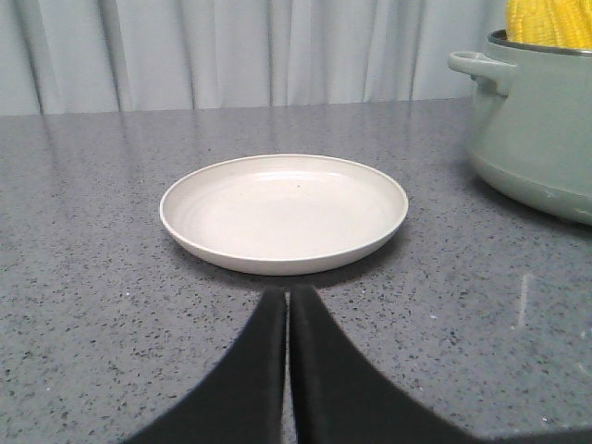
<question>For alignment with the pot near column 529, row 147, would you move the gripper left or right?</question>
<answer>right</answer>
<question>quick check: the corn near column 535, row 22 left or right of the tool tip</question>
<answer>right</answer>
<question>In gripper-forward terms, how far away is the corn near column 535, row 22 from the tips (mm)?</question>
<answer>about 319 millimetres</answer>
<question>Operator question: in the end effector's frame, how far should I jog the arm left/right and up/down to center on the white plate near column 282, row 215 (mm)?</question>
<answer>2 millimetres to the right, 79 millimetres down</answer>
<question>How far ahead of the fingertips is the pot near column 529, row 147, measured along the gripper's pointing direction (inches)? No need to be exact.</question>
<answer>about 9 inches</answer>
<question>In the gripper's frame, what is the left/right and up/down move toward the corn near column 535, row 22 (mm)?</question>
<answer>219 millimetres to the right, 72 millimetres up</answer>
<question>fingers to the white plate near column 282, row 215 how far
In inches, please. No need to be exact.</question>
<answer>about 10 inches</answer>
